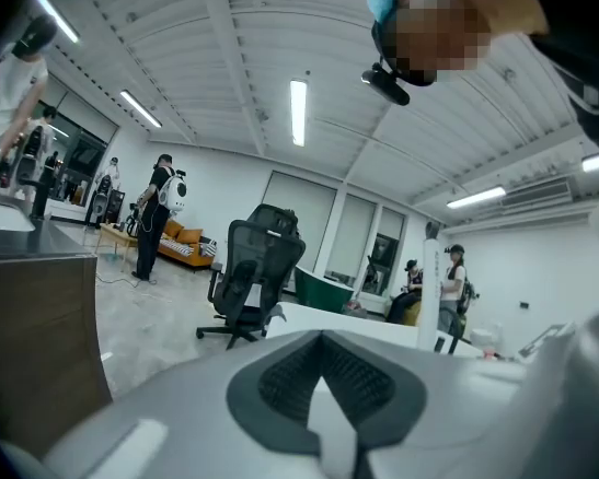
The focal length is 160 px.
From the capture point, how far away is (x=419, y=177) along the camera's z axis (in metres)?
2.55

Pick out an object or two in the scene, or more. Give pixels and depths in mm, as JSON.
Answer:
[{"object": "office chair", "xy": [248, 280], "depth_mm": 1049}]

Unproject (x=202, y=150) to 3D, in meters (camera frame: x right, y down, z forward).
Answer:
(-2.390, -2.175, 3.509)

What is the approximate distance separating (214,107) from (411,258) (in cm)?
510.1

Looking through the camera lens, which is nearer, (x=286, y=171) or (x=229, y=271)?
(x=229, y=271)

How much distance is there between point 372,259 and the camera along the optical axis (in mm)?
3597

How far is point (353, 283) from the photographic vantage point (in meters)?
3.49

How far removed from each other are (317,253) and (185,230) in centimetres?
286.1

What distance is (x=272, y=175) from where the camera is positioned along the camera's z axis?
3.61 m

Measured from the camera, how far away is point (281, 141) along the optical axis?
2.96 meters

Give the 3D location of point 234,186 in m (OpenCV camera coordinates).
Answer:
(-1.430, -1.174, 3.483)

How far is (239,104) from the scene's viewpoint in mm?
2178

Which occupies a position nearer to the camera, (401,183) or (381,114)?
(381,114)

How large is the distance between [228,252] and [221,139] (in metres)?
3.54

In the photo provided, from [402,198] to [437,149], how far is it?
1.68 m

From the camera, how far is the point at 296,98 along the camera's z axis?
61.36 inches

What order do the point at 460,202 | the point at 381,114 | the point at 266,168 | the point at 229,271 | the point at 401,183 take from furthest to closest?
the point at 266,168
the point at 401,183
the point at 460,202
the point at 381,114
the point at 229,271

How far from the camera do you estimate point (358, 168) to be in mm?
3058
